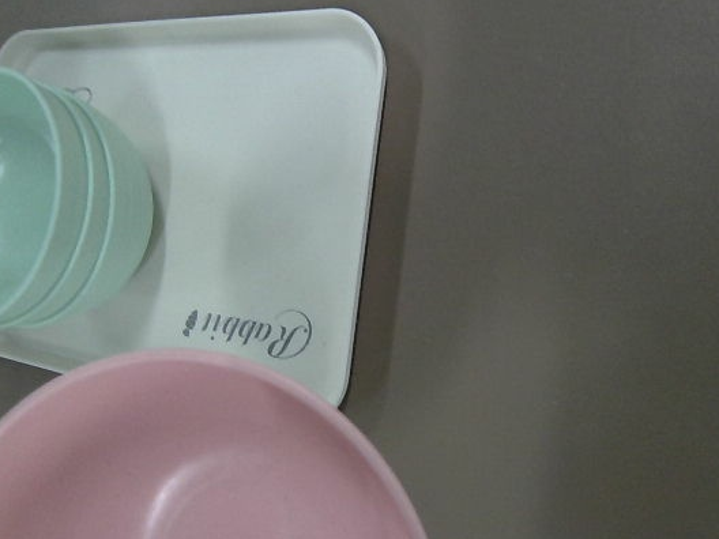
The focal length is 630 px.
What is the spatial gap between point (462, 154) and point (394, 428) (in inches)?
5.51

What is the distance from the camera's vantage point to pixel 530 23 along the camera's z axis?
294 mm

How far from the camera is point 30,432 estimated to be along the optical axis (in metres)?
0.17

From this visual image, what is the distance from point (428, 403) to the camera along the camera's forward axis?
30.7cm

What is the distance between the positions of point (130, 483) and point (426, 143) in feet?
0.67

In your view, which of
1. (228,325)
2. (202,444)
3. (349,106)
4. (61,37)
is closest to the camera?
(202,444)

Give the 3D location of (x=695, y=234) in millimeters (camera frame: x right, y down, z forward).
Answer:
(140, -15, 258)

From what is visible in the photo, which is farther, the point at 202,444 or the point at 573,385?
the point at 573,385

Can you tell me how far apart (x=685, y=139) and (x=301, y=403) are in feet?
0.65

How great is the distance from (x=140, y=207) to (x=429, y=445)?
0.666 ft

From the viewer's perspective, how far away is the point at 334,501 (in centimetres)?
18.3

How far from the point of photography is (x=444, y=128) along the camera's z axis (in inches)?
12.24

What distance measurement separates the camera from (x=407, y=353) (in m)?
0.31

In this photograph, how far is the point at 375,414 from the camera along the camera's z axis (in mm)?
320

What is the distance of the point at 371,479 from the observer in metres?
0.18

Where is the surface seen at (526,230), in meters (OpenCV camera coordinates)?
(0.077, -0.018, 0.290)

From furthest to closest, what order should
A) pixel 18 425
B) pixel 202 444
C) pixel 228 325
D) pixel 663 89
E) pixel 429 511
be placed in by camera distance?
pixel 228 325 > pixel 429 511 > pixel 663 89 > pixel 202 444 > pixel 18 425

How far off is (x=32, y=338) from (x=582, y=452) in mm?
361

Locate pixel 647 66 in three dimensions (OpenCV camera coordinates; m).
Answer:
(0.125, -0.088, 0.270)

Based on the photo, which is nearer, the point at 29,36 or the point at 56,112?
the point at 56,112

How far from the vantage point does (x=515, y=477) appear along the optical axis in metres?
0.29

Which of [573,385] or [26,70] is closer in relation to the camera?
[573,385]

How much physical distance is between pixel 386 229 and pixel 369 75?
8.1 centimetres
